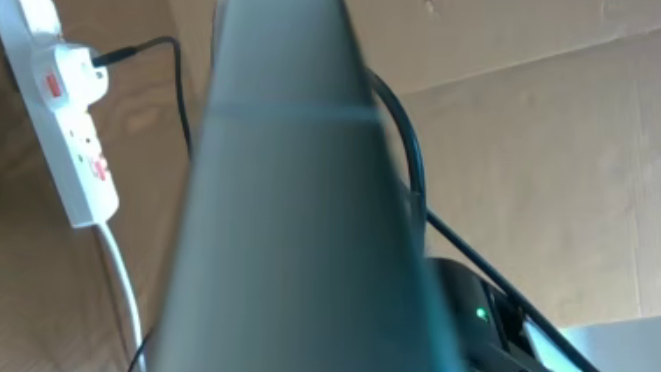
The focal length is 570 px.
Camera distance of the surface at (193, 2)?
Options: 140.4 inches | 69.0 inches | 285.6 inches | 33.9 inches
33.9 inches
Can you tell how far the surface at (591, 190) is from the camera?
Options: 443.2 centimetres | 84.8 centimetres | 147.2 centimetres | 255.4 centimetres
84.8 centimetres
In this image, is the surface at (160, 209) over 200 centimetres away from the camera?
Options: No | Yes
No
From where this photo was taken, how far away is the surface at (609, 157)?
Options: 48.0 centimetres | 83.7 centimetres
83.7 centimetres
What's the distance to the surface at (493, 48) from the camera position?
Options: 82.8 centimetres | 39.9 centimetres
82.8 centimetres
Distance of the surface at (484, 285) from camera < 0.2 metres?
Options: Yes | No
No
